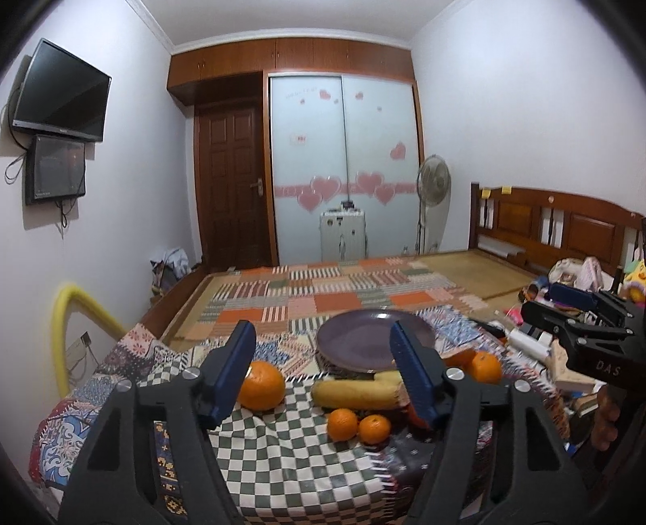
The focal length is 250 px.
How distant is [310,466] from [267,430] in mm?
65

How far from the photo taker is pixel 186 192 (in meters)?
2.490

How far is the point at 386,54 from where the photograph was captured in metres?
1.900

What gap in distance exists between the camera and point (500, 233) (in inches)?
54.06

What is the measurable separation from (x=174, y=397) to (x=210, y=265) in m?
3.068

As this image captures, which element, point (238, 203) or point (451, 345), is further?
point (238, 203)

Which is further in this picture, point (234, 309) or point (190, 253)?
point (190, 253)

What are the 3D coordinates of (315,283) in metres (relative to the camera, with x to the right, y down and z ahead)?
(-0.042, 0.109, 1.226)

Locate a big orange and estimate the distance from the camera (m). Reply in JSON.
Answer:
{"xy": [261, 386], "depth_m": 0.252}

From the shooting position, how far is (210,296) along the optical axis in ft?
3.600

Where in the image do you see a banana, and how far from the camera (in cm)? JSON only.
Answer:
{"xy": [355, 394], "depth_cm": 24.1}

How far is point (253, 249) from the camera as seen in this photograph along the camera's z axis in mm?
2843

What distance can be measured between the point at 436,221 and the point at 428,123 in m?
0.997

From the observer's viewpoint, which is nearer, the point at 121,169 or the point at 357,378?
the point at 357,378

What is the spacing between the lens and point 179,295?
95.4cm

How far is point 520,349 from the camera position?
524mm

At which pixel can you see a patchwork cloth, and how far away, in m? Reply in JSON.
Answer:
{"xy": [283, 452], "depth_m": 0.194}

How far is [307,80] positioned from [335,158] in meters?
0.852

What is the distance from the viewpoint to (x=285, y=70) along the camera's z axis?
1823mm

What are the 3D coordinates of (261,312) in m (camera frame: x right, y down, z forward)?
(-0.245, 0.202, 0.937)
